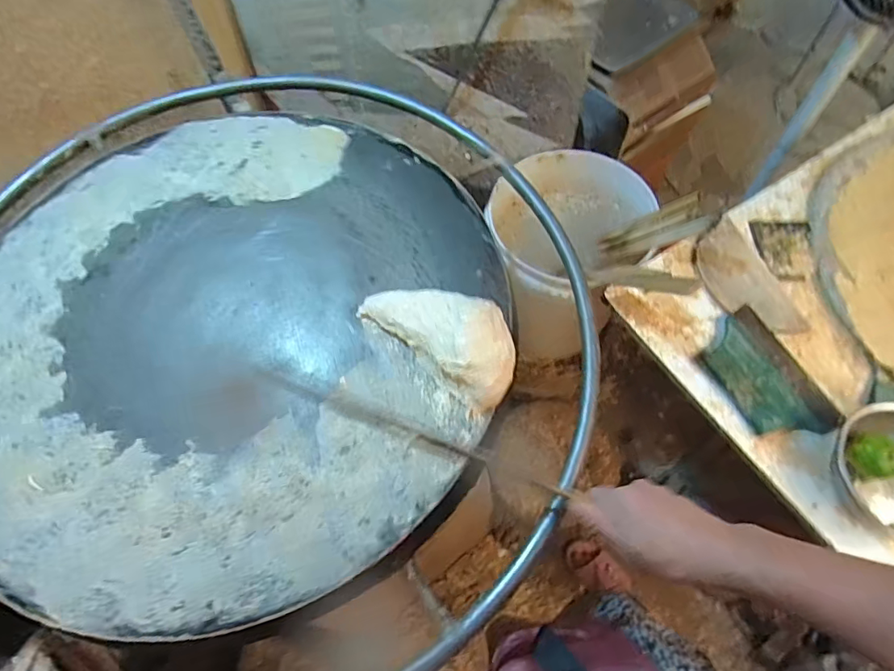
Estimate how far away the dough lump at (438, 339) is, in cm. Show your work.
Edge pixels: (365, 298), (499, 404)
Physical span ≈ 17.9 cm
Apparent span = √((499 - 365)² + (404 - 298)²) = 171 px
Focal length ≈ 510 px
Depth = focal length · physical span / apparent span = 510 · 17.9 / 171 = 53.4 cm
